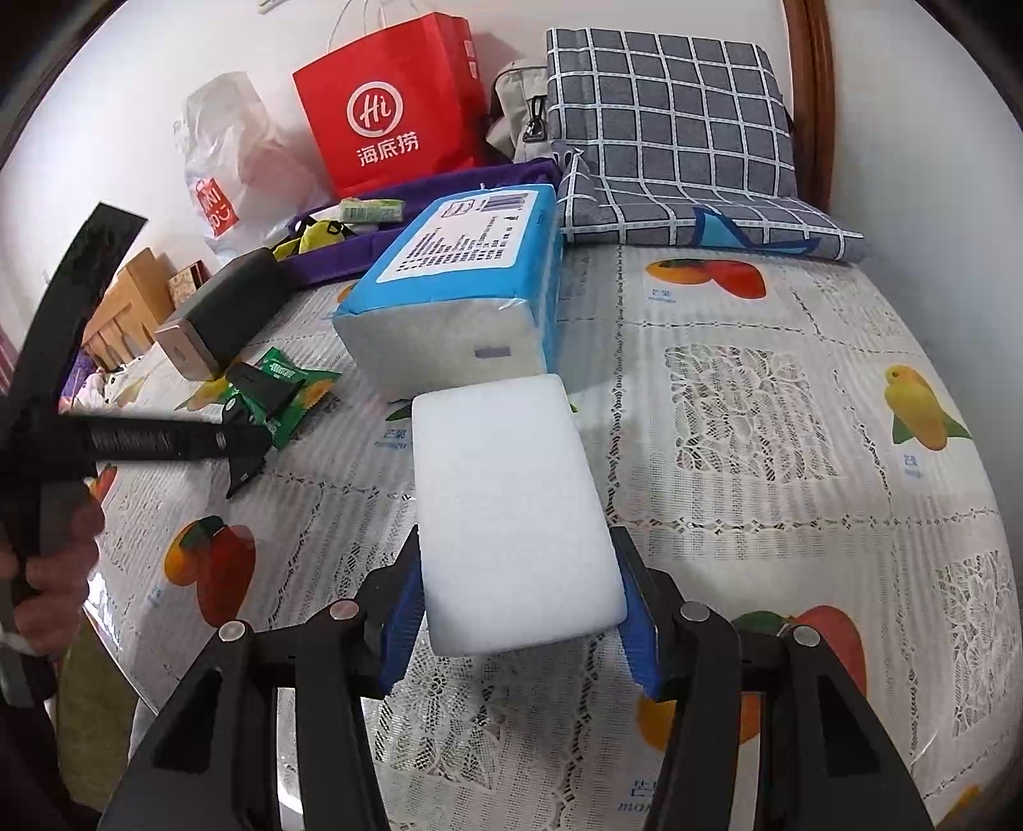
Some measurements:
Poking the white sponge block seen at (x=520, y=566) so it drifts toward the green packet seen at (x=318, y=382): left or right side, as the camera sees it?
right
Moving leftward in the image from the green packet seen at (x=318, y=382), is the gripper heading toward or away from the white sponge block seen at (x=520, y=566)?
away from
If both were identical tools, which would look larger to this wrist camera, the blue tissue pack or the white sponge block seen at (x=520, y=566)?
the white sponge block
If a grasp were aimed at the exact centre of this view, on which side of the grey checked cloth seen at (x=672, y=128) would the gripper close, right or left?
left
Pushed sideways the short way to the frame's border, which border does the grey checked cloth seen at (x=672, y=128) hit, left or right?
right
